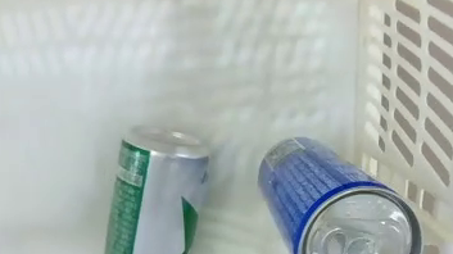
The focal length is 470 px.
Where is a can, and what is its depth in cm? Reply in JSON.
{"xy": [159, 194], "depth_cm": 24.7}
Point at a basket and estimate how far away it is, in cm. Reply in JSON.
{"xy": [427, 23], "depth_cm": 19.1}
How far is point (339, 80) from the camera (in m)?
0.28
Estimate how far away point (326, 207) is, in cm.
17.4
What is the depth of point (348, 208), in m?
0.17
